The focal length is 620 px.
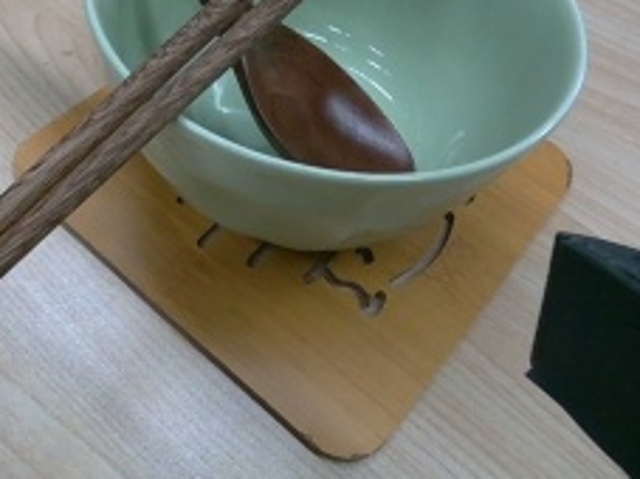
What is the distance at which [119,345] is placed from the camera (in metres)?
0.16

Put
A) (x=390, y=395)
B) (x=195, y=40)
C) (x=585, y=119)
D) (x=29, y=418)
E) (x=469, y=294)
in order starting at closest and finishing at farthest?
1. (x=195, y=40)
2. (x=29, y=418)
3. (x=390, y=395)
4. (x=469, y=294)
5. (x=585, y=119)

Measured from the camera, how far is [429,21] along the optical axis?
7.72 inches

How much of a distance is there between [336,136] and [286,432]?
0.08 meters

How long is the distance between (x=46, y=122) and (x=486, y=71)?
13.9 centimetres

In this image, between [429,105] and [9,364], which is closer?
[9,364]

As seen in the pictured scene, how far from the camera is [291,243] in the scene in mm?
157

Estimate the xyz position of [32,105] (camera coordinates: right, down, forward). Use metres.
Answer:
(-0.099, -0.046, 0.196)

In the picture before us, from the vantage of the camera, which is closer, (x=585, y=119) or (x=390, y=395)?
(x=390, y=395)

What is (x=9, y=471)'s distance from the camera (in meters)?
0.14

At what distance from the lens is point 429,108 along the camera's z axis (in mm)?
198

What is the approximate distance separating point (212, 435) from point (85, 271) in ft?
0.19

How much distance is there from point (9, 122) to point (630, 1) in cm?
26.8

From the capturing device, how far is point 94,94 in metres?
0.20

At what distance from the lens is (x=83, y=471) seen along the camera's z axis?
144mm

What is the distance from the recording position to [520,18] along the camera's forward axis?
0.572ft

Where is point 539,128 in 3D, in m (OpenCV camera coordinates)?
(0.045, -0.023, 0.137)
